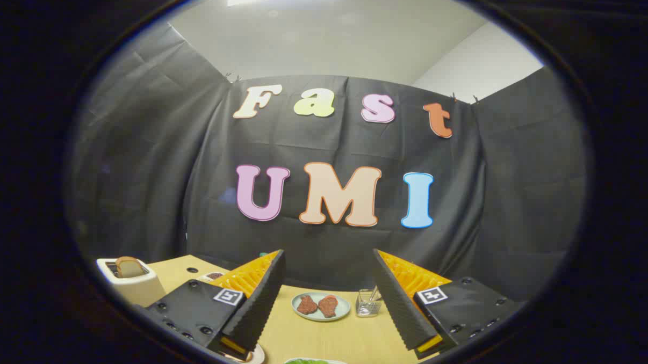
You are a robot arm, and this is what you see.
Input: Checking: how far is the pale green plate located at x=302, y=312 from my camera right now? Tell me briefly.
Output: The pale green plate located at x=302, y=312 is at a depth of 40.6 centimetres.
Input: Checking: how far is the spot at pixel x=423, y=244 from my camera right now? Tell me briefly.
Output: The spot at pixel x=423, y=244 is at a depth of 70.3 centimetres.
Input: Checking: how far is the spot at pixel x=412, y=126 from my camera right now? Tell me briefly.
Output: The spot at pixel x=412, y=126 is at a depth of 83.0 centimetres.
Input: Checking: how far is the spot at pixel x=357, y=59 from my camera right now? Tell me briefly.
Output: The spot at pixel x=357, y=59 is at a depth of 176.3 centimetres.
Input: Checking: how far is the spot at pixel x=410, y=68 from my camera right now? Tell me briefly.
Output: The spot at pixel x=410, y=68 is at a depth of 179.8 centimetres.
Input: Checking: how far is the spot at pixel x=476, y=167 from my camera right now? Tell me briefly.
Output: The spot at pixel x=476, y=167 is at a depth of 72.7 centimetres.
